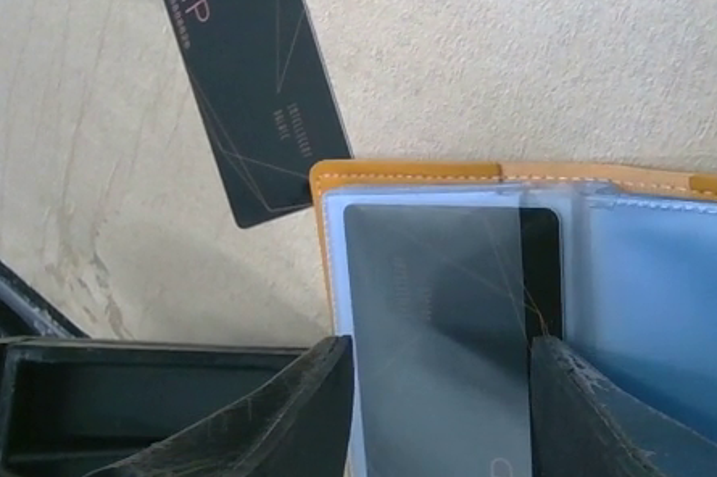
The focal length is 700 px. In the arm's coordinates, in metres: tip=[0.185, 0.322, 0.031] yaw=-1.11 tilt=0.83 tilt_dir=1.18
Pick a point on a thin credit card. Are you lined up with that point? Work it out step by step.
Thin credit card: at (237, 12)
Spot straight below the gripper: (471, 341)
Gap right in the picture ≈ -0.081 m
Gap up in the picture ≈ 0.075 m
Picture right, in the arm's axes = (cos(yaw), sin(yaw)) = (cos(-1.11), sin(-1.11)) = (0.445, -0.896)
Picture up, in the arm's axes = (-sin(yaw), cos(yaw)) = (0.896, 0.445)
Move = gap right × picture right + gap up × picture up = -0.081 × (0.445, -0.896) + 0.075 × (0.896, 0.445) = (0.031, 0.106) m
Target = tip + move = (0.185, 0.322) + (0.031, 0.106) = (0.216, 0.428) m
Distance to move = √(0.031² + 0.106²) = 0.110 m
Lined up (within 0.02 m)? 0.110 ≥ 0.02, so no
